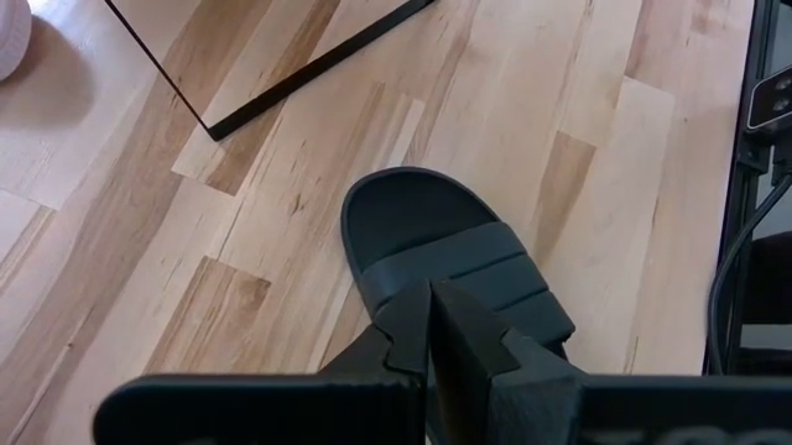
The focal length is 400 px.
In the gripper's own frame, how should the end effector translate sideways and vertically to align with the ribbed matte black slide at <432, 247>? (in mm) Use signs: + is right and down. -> [7, 25]
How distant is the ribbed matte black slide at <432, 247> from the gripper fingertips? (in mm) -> 97
